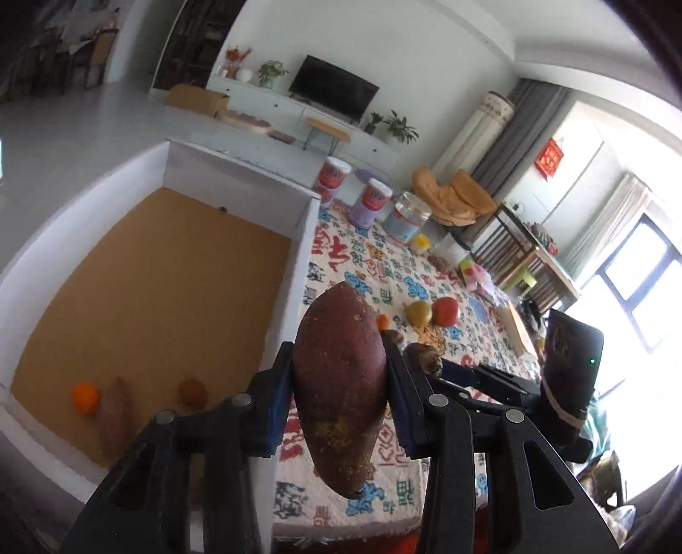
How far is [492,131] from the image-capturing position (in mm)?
2183

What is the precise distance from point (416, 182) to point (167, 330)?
221.2cm

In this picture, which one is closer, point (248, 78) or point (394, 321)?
point (394, 321)

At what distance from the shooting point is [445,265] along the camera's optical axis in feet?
2.382

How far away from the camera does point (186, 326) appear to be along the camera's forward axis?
0.905 ft

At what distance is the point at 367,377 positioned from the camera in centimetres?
9.2

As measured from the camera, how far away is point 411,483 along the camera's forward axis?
269 millimetres

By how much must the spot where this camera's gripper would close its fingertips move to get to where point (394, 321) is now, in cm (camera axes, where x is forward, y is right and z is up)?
(34.7, 10.5, -3.9)

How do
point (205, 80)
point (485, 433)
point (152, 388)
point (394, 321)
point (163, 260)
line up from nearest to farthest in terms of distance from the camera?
1. point (485, 433)
2. point (152, 388)
3. point (163, 260)
4. point (394, 321)
5. point (205, 80)

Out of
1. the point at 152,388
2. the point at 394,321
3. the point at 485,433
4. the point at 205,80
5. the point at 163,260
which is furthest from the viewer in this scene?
the point at 205,80

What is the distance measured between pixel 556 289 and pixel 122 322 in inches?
151.57

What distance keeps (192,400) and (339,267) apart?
360 millimetres

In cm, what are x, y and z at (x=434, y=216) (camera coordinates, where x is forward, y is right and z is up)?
(204.9, 80.5, 55.1)

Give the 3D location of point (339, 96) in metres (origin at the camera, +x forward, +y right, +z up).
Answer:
(2.328, 0.015, 2.001)

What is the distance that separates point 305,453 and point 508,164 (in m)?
2.980

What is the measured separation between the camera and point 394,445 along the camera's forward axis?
11.99 inches

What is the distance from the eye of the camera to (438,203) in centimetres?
201.3

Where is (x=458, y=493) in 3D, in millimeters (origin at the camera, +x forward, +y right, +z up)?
(41, 28, -48)

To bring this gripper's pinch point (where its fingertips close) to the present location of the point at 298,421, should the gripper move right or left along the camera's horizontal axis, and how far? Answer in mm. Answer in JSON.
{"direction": "left", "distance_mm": 46}

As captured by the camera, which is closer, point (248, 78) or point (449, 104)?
point (248, 78)

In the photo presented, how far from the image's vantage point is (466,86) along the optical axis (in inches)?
83.47

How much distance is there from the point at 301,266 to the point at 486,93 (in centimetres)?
339.1

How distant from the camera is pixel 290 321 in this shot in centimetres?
24.4

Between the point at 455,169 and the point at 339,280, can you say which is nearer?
the point at 339,280

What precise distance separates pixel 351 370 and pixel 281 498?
0.759ft

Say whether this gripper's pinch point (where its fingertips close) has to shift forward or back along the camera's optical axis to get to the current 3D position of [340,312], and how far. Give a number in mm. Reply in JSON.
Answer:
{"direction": "back", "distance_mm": 24}

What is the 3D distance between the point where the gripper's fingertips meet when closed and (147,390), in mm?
223
